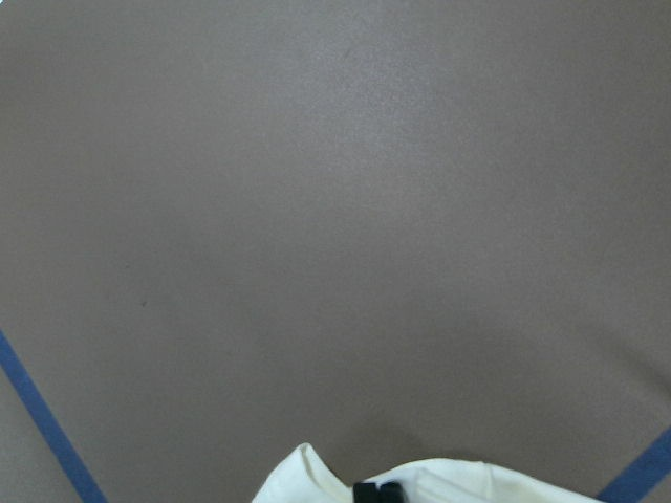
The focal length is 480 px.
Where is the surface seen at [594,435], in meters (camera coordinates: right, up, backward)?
(0.093, -0.067, -0.174)

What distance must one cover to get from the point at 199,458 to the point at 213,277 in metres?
0.080

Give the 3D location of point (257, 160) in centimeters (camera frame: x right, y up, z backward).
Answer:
(-3.8, 4.3, -23.3)

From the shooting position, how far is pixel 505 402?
7.25 inches

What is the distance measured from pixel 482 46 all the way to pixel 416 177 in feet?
0.216

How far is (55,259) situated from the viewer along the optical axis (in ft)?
0.830

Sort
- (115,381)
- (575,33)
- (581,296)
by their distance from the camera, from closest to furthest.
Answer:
(581,296) < (575,33) < (115,381)

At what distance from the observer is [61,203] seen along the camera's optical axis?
0.259m

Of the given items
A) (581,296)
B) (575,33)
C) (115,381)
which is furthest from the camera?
(115,381)

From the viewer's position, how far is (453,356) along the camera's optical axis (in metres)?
0.193

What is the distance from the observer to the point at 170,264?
235mm

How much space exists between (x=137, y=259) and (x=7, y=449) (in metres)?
0.113

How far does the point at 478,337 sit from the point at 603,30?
139mm

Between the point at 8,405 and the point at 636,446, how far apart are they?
0.280 metres

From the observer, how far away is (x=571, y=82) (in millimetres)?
202

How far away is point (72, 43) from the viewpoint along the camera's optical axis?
10.96 inches

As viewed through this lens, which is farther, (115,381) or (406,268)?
(115,381)

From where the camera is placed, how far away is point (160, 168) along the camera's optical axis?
246mm

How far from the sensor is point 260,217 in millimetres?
227

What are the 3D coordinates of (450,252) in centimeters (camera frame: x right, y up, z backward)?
(4.7, -0.1, -20.1)

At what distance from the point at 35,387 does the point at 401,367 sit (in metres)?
0.184

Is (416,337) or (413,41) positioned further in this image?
(413,41)
